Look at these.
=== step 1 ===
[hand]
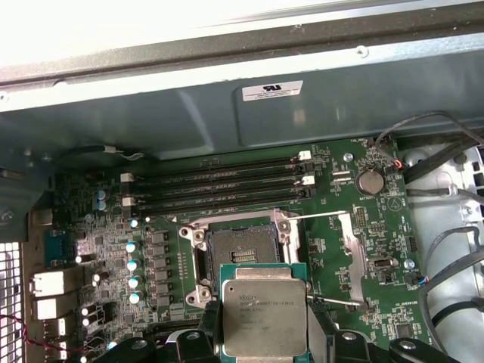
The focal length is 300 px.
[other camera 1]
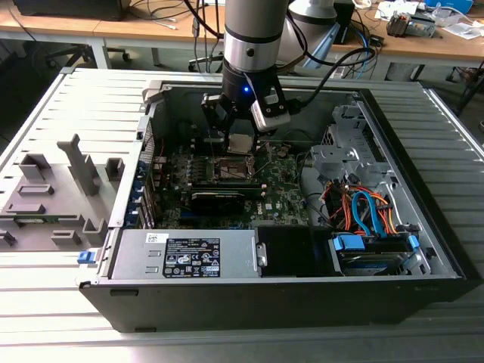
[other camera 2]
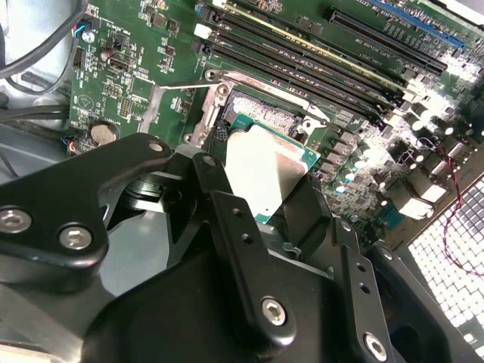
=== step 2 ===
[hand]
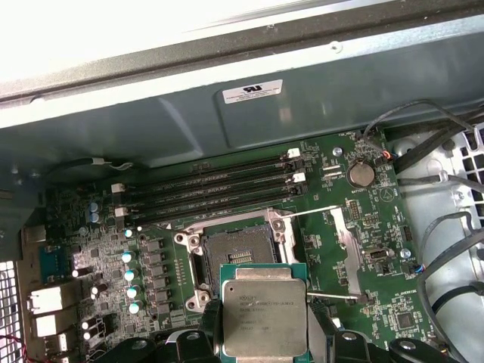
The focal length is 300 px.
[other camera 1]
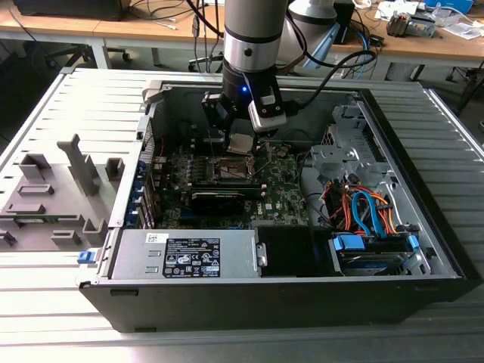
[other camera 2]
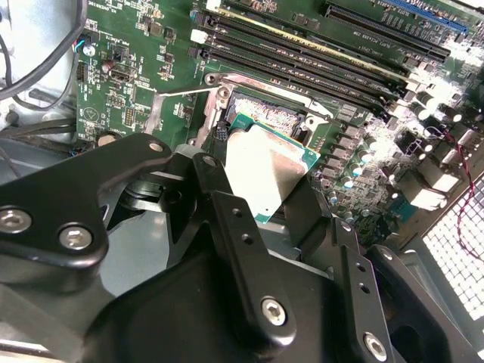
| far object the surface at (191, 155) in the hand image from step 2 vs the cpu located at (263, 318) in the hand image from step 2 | The surface at (191, 155) in the hand image from step 2. |
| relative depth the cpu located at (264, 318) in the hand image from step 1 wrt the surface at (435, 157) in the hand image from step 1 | -112 millimeters. |
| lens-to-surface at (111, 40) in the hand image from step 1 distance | 304 millimeters. |
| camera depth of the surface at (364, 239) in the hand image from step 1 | 248 millimeters. |
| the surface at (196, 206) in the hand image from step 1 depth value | 256 millimeters. |
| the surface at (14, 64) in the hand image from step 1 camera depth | 115 millimeters. |
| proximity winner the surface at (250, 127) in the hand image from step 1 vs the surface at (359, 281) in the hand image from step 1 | The surface at (250, 127) in the hand image from step 1. |
